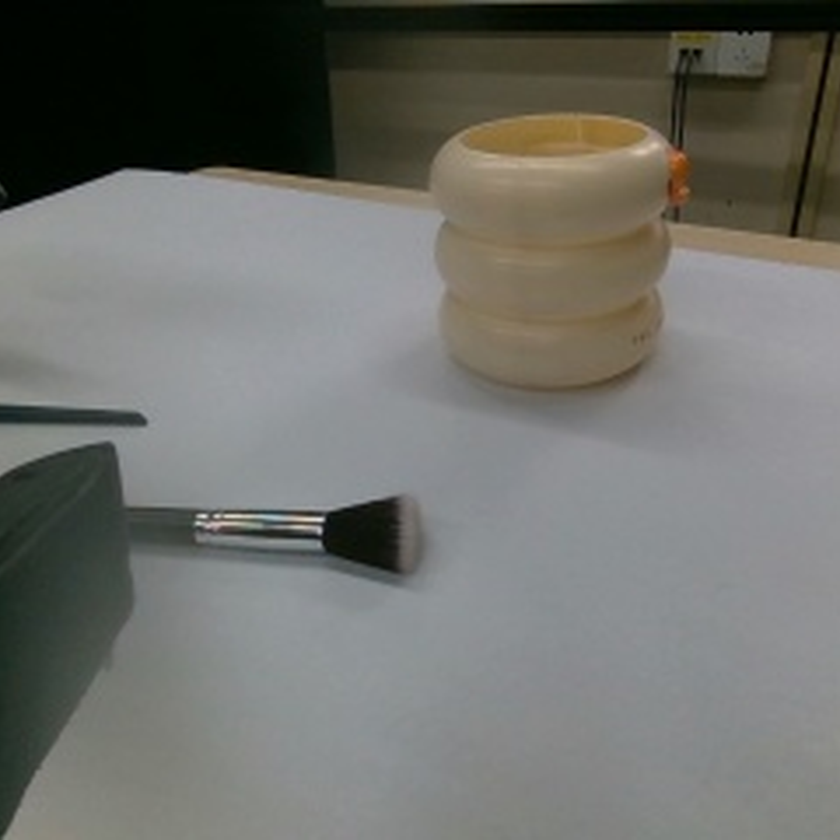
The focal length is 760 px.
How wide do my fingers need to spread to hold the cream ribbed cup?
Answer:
Around 0.098 meters
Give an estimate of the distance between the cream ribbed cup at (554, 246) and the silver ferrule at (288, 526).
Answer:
Around 0.146 meters
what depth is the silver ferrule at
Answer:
Around 0.251 meters
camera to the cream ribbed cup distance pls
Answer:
Around 0.294 meters
